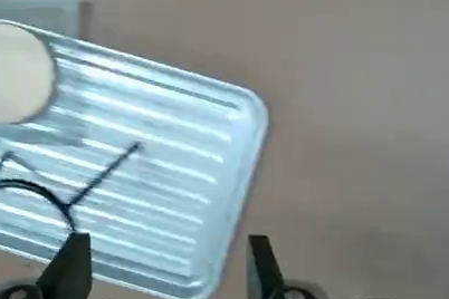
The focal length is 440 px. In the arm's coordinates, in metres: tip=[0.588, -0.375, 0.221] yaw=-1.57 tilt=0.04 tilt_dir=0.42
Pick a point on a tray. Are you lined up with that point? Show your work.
Tray: at (181, 174)
Where the gripper would land: (191, 147)
Error right in the picture ≈ -0.009 m
Error up in the picture ≈ -0.024 m
Picture right, in the arm's axes = (cos(yaw), sin(yaw)) = (cos(-1.57), sin(-1.57)) = (0.001, -1.000)
Picture up, in the arm's axes = (-sin(yaw), cos(yaw)) = (1.000, 0.001)
Move = error right · picture right + error up · picture up = -0.009 · (0.001, -1.000) + (-0.024) · (1.000, 0.001) = (-0.024, 0.009) m
New position = tip + move = (0.588, -0.375) + (-0.024, 0.009) = (0.564, -0.366) m
Length of the move = √((-0.024)² + 0.009²) = 0.026 m
Lined up (within 0.02 m)? 0.026 ≥ 0.02, so no
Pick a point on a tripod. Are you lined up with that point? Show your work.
Tripod: at (13, 183)
Where the gripper would land: (191, 147)
Error right in the picture ≈ -0.158 m
Error up in the picture ≈ -0.033 m
Picture right, in the arm's axes = (cos(yaw), sin(yaw)) = (cos(-1.57), sin(-1.57)) = (0.001, -1.000)
Picture up, in the arm's axes = (-sin(yaw), cos(yaw)) = (1.000, 0.001)
Move = error right · picture right + error up · picture up = -0.158 · (0.001, -1.000) + (-0.033) · (1.000, 0.001) = (-0.033, 0.158) m
New position = tip + move = (0.588, -0.375) + (-0.033, 0.158) = (0.555, -0.217) m
Length of the move = √((-0.033)² + 0.158²) = 0.161 m
Lined up (within 0.02 m)? 0.161 ≥ 0.02, so no
